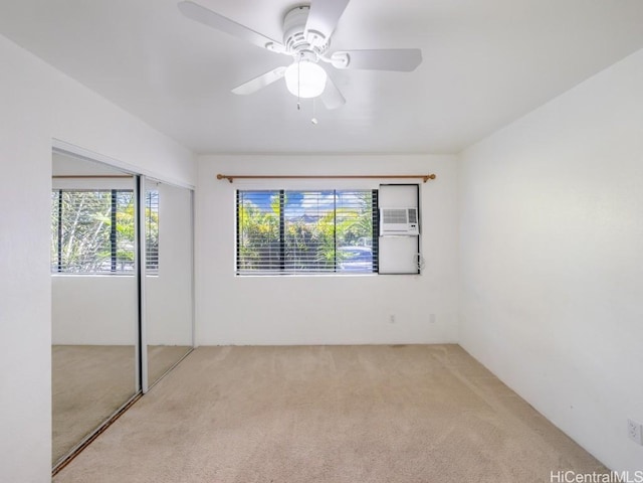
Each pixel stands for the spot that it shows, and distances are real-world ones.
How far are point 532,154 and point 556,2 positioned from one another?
4.63 feet

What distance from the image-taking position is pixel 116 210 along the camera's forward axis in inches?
94.6

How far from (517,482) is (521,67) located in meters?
2.43

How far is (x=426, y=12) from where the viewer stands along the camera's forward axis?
1.29 m

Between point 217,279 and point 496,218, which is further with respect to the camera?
point 217,279

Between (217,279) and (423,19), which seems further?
(217,279)

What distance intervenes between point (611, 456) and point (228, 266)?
3.65m

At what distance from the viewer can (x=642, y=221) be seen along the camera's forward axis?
1.61 metres

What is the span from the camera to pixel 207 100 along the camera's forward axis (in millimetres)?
2150

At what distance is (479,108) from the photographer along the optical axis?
233 centimetres

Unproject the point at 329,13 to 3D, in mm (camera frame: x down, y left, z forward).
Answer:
(-824, -27, 1057)

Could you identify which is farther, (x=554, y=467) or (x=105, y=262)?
(x=105, y=262)

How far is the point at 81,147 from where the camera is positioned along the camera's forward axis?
1.92 meters

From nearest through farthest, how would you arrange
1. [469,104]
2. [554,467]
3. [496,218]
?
[554,467] < [469,104] < [496,218]

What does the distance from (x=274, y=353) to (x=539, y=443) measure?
2.52m

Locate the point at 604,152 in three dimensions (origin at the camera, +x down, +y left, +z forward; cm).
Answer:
(-55, -175, 181)

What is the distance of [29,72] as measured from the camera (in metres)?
1.58

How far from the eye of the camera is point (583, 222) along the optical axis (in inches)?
76.9

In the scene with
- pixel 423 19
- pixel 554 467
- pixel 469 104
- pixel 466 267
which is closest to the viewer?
pixel 423 19

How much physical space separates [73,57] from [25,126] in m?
0.46

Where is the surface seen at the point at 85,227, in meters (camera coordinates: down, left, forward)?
(-0.10, 1.72, 2.13)

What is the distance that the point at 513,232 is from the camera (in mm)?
2670

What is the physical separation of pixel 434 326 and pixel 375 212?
1649 millimetres
